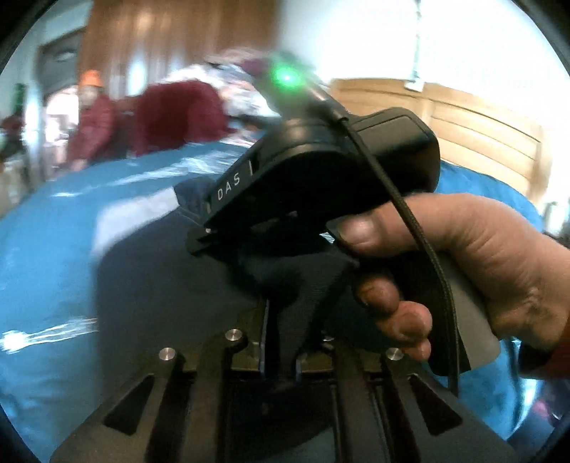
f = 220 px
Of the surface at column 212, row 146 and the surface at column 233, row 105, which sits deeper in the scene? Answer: the surface at column 233, row 105
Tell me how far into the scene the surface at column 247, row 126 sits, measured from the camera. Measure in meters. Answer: 1.417 m
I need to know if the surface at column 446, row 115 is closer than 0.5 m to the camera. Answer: no
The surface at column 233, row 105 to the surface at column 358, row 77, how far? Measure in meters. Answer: 0.862 m
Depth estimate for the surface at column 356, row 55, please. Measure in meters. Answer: 1.012 m
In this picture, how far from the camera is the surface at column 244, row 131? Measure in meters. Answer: 1.279 m
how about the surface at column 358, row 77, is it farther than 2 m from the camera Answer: no
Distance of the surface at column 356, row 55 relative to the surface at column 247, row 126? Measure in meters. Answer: 0.941 m
